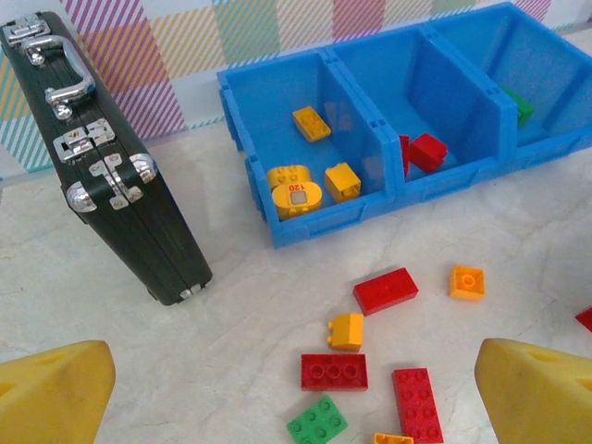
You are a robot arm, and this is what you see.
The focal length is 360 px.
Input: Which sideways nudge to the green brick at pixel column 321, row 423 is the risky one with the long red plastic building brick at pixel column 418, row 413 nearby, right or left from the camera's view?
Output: right
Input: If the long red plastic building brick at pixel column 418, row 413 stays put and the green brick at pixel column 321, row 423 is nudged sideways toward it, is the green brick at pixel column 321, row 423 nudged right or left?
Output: right
